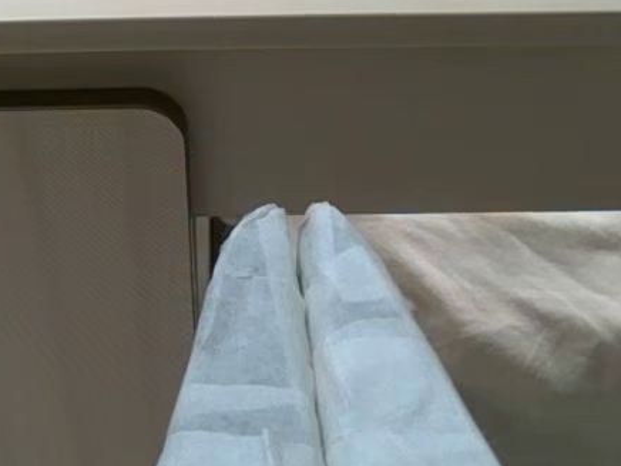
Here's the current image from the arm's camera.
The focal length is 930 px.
| depth of the surface at column 244, row 147 (millimeters) | 403 |
| the surface at column 286, row 106 depth from viewpoint (millimeters) | 391 |
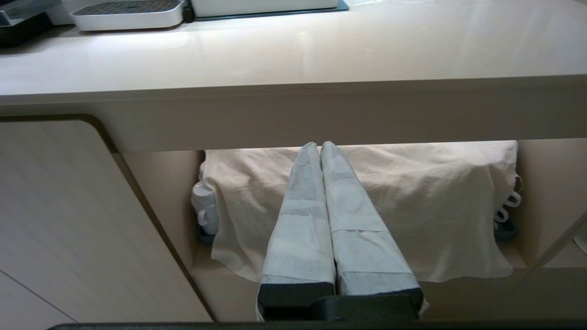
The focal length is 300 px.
| depth of the surface at column 502, row 60 (millimeters) | 388 |
| the surface at column 179, row 233 depth from viewpoint (millimeters) | 650 |
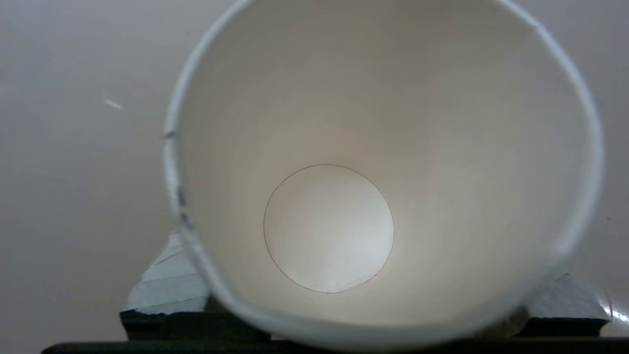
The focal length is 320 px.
| depth of the surface at column 51, row 54 (millimeters) | 236 |
| the surface at column 136, row 35 depth from viewpoint (millimeters) | 220 |
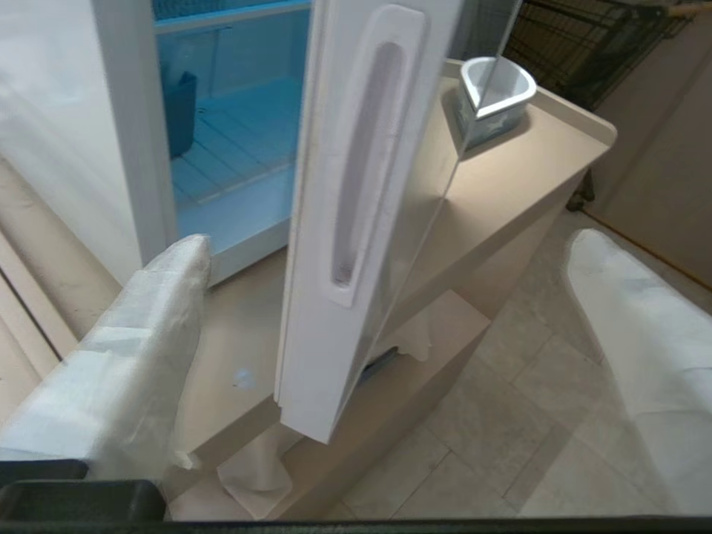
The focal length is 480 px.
| depth of the surface at column 506, row 171 (millimeters) | 722 |
| the surface at column 460, row 439 depth from viewpoint (millimeters) | 1387 |
